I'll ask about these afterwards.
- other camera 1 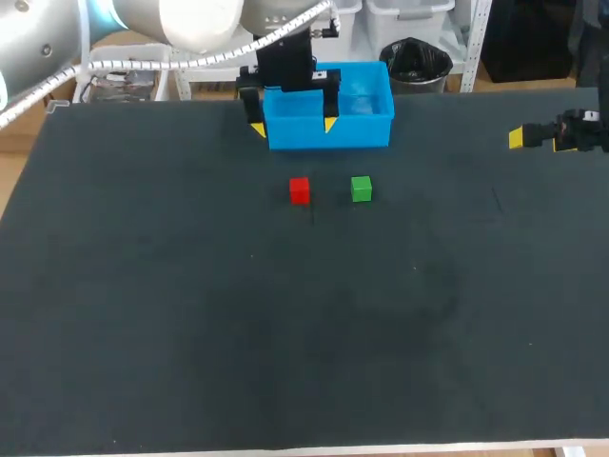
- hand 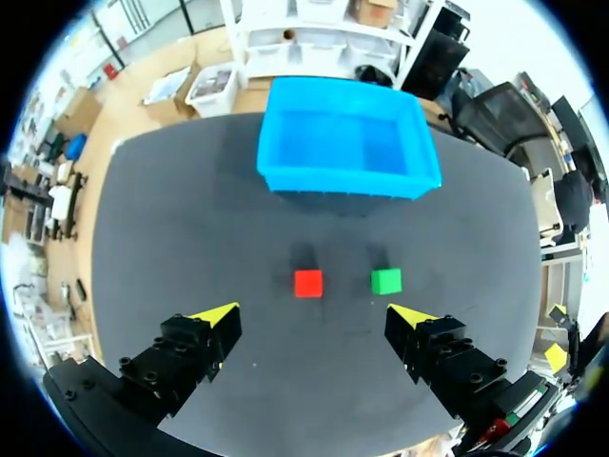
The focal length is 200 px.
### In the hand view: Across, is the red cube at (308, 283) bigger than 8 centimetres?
No

